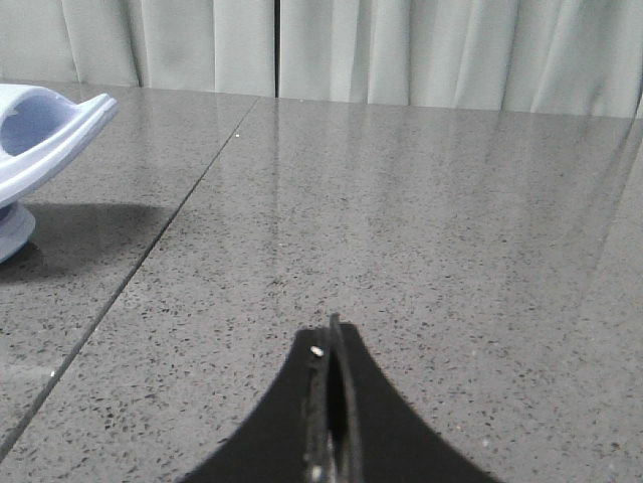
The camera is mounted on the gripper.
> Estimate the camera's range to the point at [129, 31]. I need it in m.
Around 0.71 m.
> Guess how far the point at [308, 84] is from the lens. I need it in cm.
Roughly 71 cm.
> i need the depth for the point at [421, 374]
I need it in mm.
Roughly 227 mm.
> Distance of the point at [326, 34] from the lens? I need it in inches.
I'd say 27 in.
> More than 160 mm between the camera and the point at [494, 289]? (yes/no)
Yes.
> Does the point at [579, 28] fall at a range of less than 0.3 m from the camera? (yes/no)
No.
